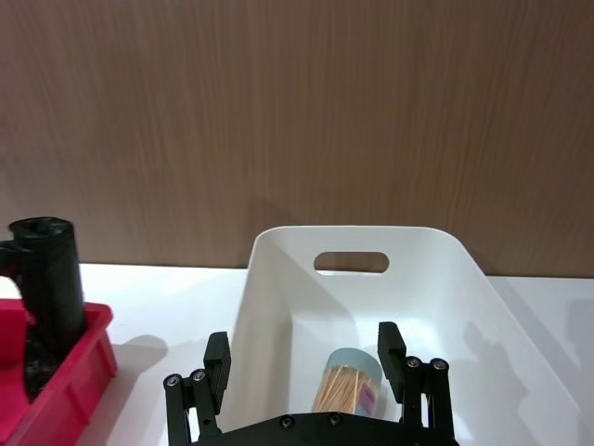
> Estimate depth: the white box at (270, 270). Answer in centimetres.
38.0 centimetres
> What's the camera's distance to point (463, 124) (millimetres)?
403 millimetres
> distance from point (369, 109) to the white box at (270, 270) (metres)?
0.206 metres
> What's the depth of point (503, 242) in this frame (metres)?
0.473 metres
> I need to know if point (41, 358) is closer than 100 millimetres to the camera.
No
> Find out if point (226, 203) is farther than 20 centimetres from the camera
Yes
